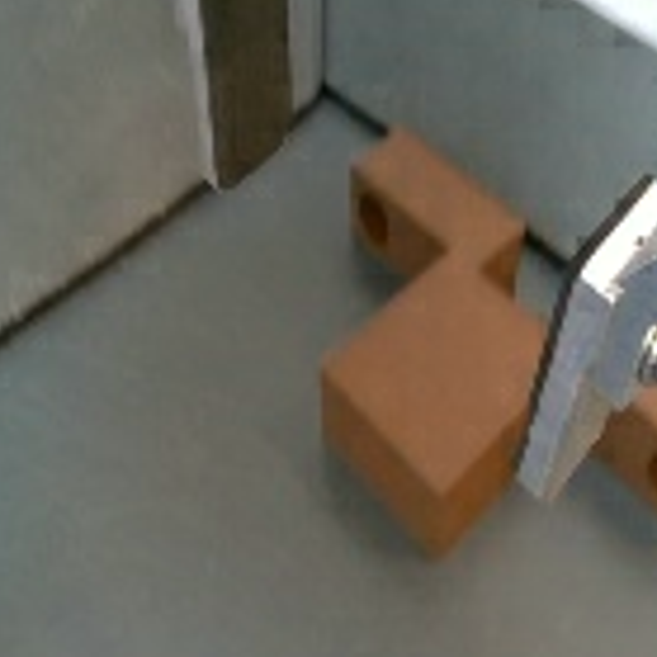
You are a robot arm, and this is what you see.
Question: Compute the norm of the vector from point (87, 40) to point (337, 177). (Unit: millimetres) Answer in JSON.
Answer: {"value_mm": 125}

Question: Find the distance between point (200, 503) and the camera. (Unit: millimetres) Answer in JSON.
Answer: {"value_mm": 271}

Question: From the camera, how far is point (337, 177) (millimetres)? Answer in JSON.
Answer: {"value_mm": 377}

